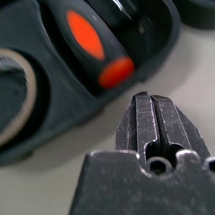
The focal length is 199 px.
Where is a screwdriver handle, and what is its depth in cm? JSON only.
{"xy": [94, 45], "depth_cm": 10.5}
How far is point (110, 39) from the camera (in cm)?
10.8
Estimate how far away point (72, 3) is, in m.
0.112
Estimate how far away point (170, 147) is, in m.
0.063
